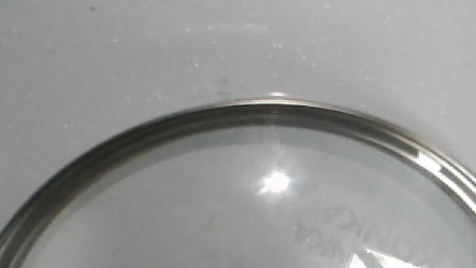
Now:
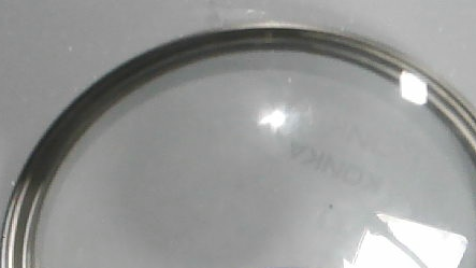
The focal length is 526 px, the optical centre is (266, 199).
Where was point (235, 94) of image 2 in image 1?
[237, 168]
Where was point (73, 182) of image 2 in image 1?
[55, 255]
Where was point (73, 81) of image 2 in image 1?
[61, 148]
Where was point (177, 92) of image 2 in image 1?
[175, 164]
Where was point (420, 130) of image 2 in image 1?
[433, 214]
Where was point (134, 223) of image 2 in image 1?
out of view
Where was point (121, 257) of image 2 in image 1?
out of view
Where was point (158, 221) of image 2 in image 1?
out of view
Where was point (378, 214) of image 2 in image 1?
out of view
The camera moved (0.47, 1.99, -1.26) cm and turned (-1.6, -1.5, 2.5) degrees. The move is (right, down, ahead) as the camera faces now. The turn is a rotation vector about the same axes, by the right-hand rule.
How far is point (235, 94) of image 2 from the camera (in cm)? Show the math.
In image 1: (237, 168)
Lens distortion: small
With the camera's turn undone = (237, 168) rotated by (1.6, 1.5, -2.5) degrees = (249, 154)
Shift in y = 154 − 94 = 60 px
Pixels from centre = 154 − 199 = -45 px
Depth = (focal length × move down − pixels from centre × move ahead) / shift = (526 × 1.99 − (-45) × (-1.26)) / 60 = (1046.74 − 56.7) / 60 = 990.04 / 60 = 16.5 cm
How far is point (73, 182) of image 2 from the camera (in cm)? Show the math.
In image 1: (55, 255)
Lens distortion: small
With the camera's turn undone = (55, 255) rotated by (1.6, 1.5, -2.5) degrees = (74, 248)
Shift in y = 248 − 182 = 66 px
Pixels from centre = 248 − 199 = 49 px
Depth = (focal length × move down − pixels from centre × move ahead) / shift = (526 × 1.99 − 49 × (-1.26)) / 66 = (1046.74 − (-61.74)) / 66 = 1108.48 / 66 = 16.8 cm
